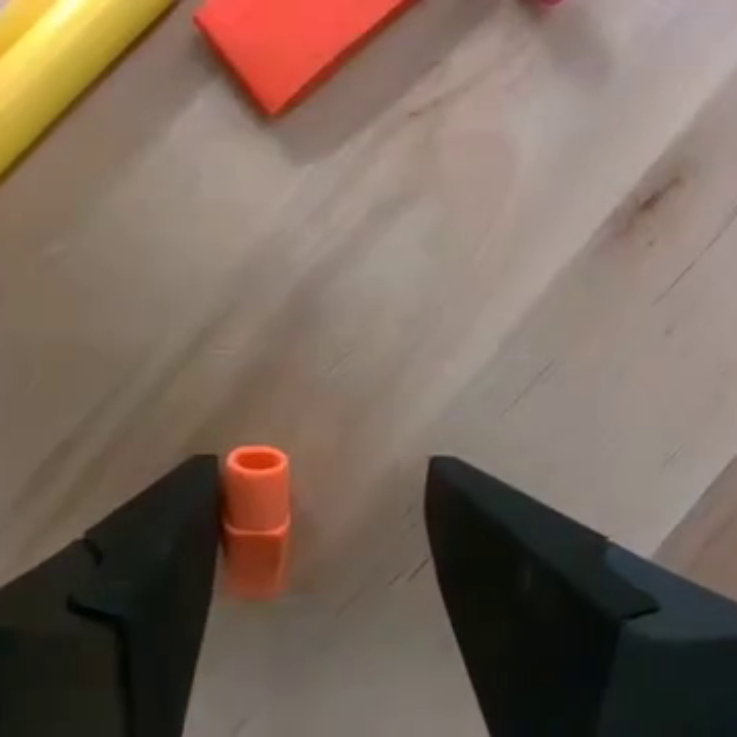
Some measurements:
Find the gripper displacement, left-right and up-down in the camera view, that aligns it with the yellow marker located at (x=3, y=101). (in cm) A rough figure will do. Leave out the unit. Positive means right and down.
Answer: -5, -6
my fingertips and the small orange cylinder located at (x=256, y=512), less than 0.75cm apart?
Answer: no
